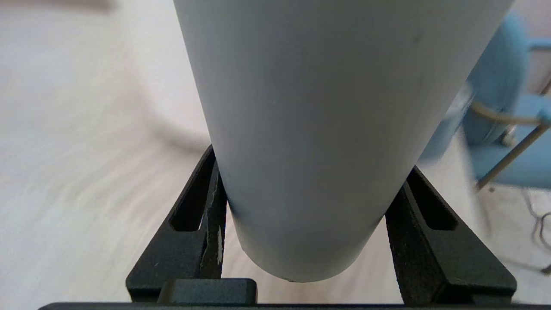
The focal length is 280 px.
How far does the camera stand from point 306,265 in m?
0.10

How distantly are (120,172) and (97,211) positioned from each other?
0.04 meters

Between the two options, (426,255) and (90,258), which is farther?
(90,258)

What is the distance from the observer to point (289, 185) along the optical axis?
2.67 inches

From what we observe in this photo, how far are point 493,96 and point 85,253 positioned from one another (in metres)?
0.79

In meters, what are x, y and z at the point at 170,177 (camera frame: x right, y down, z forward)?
(-0.088, 0.015, 0.238)

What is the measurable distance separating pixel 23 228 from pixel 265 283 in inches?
7.11

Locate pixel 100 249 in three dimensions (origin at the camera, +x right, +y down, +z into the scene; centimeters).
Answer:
(-11.6, 5.9, 18.6)

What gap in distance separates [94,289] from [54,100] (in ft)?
0.95

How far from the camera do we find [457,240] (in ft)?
0.23

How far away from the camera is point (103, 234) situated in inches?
7.68

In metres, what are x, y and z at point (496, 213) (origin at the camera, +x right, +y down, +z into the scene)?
(0.898, 0.214, 1.113)

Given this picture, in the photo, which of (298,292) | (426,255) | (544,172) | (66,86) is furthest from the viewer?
(544,172)

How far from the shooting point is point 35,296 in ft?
0.53

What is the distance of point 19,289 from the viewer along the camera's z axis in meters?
0.17

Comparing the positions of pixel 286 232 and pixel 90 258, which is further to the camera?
pixel 90 258

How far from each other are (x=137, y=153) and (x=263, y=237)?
0.707ft

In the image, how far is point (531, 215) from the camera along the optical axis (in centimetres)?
110.3

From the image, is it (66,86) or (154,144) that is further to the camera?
(66,86)

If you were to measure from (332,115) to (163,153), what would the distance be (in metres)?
0.24

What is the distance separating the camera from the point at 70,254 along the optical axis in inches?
7.20

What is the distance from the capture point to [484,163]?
745 mm

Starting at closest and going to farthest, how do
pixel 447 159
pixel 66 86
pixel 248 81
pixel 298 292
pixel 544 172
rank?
pixel 248 81, pixel 298 292, pixel 447 159, pixel 66 86, pixel 544 172
